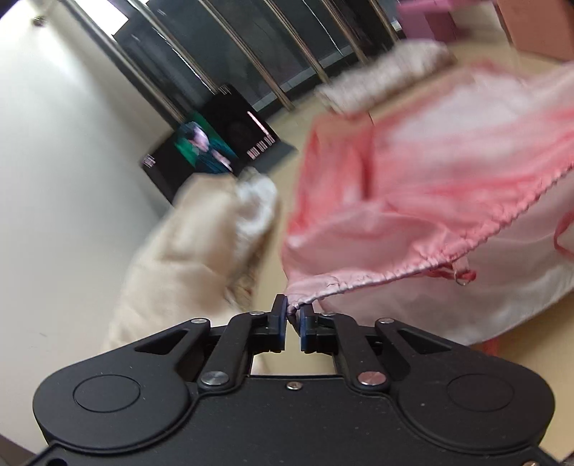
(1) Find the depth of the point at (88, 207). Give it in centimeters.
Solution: 41.1 cm
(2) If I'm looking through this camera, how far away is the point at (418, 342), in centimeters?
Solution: 7.9 cm
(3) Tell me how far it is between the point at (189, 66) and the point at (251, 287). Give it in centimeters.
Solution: 69.5 cm
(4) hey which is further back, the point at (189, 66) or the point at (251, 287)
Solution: the point at (189, 66)
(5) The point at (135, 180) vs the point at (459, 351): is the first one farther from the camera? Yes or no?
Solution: yes
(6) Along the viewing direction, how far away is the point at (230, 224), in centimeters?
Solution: 34.4 cm
